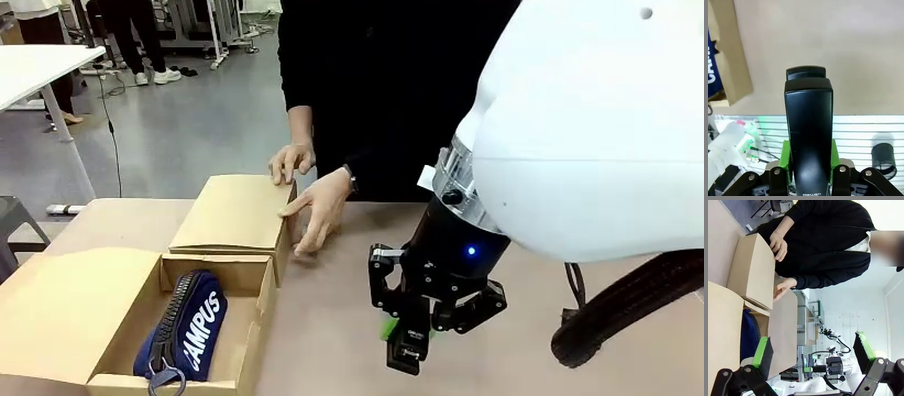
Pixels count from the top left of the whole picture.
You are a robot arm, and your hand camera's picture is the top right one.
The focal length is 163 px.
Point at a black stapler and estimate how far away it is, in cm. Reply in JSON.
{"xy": [809, 129], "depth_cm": 9.7}
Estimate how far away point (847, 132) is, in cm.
50.5
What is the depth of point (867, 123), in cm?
47.0
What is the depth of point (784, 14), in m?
0.267
